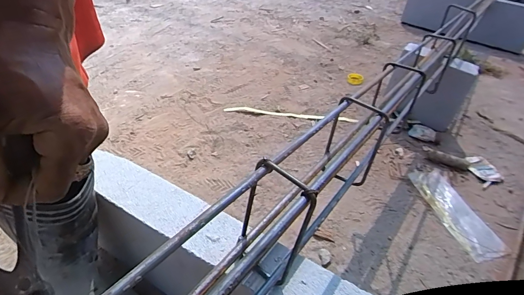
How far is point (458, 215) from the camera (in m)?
0.744
